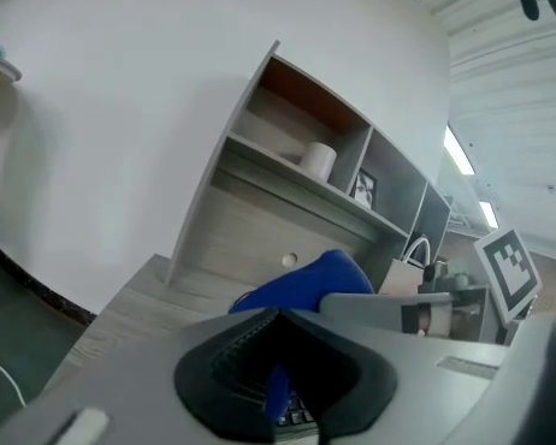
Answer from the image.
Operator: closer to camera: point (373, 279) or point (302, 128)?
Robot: point (302, 128)
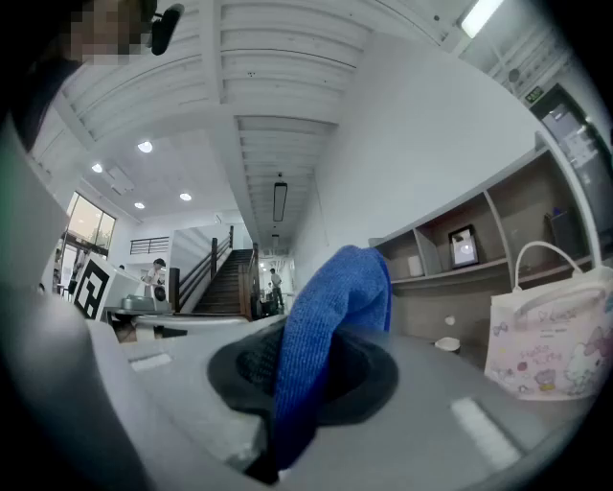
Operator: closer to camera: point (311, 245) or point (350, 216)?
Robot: point (350, 216)
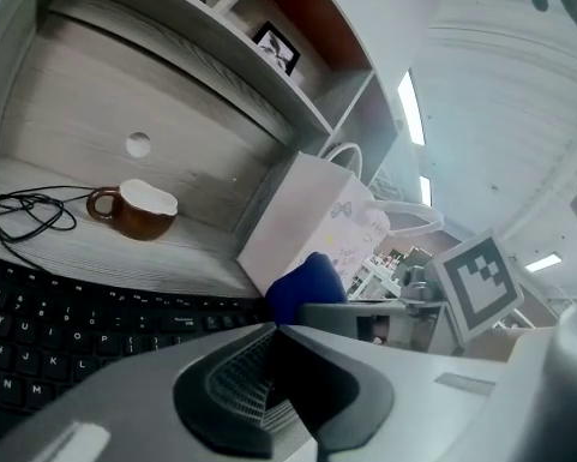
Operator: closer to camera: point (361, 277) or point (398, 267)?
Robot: point (398, 267)
